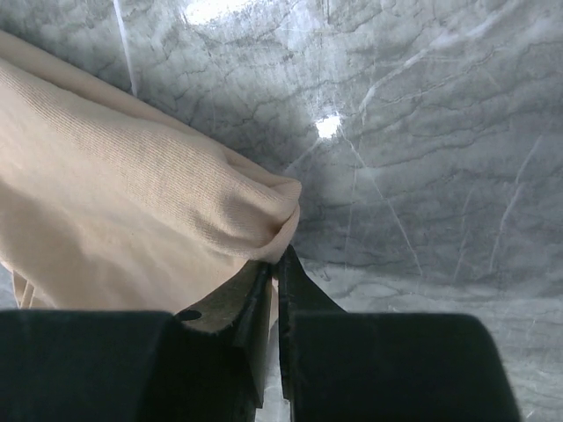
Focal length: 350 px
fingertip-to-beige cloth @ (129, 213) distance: 3 inches.
